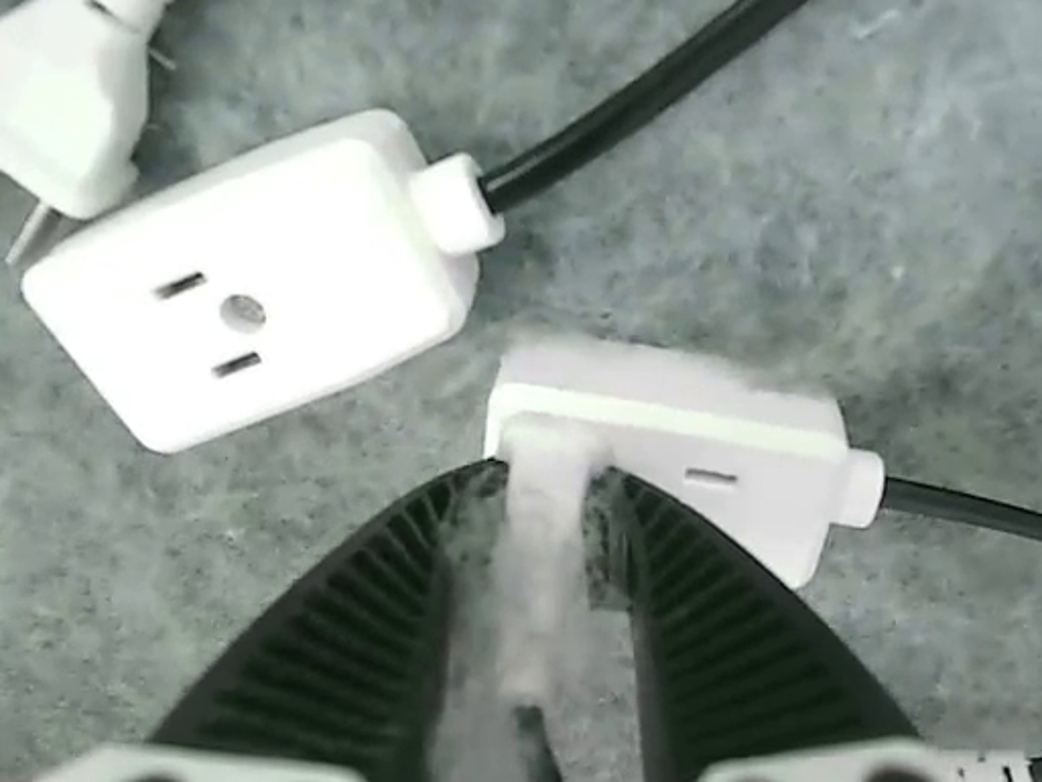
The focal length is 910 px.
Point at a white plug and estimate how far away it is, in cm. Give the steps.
Pixel: (279, 279)
Opposite edges: (80, 366), (477, 191)
Size in the image = √((477 − 80)² + (366 − 191)²) = 434 px
Actual size ≈ 5.5 cm
Distance = focal length × actual size / size in the image = 910 × 5.5 / 434 = 11.5 cm
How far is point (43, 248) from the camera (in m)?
0.127
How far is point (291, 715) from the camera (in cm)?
8.4
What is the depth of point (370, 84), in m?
0.113
